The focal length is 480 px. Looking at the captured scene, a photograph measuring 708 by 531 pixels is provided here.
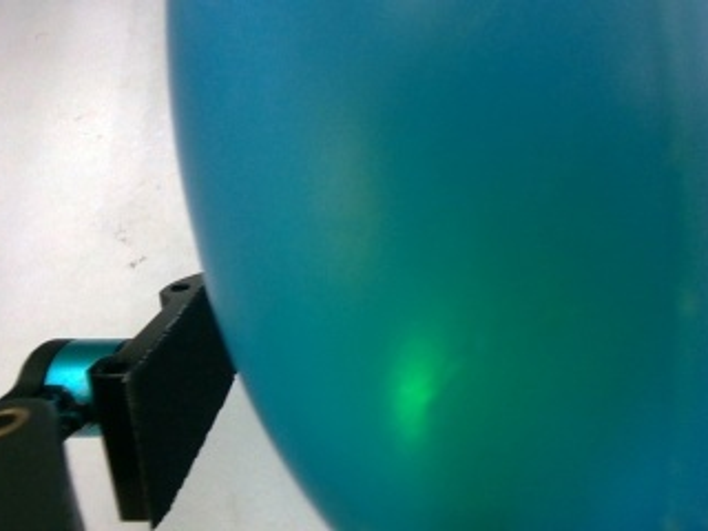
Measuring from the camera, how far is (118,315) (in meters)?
0.202

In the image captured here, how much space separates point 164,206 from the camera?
227 mm

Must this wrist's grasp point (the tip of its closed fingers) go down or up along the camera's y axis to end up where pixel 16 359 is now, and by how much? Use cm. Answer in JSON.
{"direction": "down", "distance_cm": 3.2}

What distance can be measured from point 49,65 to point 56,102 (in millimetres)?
33

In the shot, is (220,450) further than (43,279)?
No

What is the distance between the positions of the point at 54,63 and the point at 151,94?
7.0 centimetres

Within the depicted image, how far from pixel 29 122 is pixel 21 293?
0.344ft

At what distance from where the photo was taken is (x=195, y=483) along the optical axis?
17.1 cm

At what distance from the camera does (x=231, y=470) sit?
0.564ft

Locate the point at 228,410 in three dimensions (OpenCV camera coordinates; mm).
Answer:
(-47, 54, 182)

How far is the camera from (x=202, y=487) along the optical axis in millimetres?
170

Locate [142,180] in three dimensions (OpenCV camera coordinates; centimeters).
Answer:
(-10.2, -4.1, 23.5)

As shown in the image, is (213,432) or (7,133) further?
(7,133)

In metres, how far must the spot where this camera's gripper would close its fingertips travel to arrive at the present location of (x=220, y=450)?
0.106

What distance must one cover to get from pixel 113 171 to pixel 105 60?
0.086m

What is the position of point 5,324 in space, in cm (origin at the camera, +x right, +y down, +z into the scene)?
(-14.6, 2.5, 20.5)

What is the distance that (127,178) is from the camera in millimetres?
236

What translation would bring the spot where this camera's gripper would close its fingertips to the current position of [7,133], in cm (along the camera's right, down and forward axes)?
(-19.5, -7.6, 14.5)

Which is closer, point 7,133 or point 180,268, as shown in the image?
point 180,268

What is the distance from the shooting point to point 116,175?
0.781 ft

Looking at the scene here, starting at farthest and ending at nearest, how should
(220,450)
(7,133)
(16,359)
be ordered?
1. (7,133)
2. (16,359)
3. (220,450)

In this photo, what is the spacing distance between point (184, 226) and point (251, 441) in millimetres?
101

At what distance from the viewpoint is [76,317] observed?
204mm

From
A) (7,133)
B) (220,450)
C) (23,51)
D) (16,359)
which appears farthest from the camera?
(23,51)

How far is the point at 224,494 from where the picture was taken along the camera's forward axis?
16.8cm
